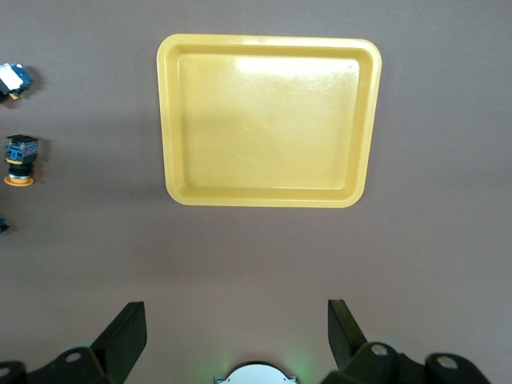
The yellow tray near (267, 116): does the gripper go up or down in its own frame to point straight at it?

You'd move up.

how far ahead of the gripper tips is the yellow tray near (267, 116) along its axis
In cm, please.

Estimated 36.3cm.

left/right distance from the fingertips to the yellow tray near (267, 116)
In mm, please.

It's 30mm right.

